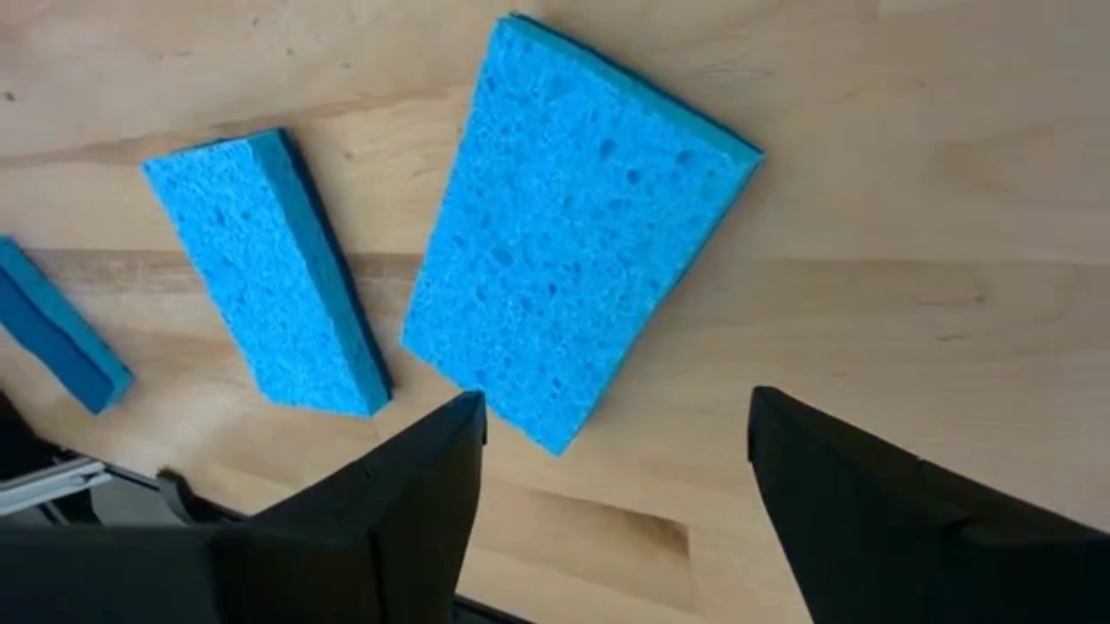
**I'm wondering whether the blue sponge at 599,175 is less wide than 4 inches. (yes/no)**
yes

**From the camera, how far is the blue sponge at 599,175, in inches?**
Looking through the camera, the blue sponge at 599,175 is about 4.7 inches away.

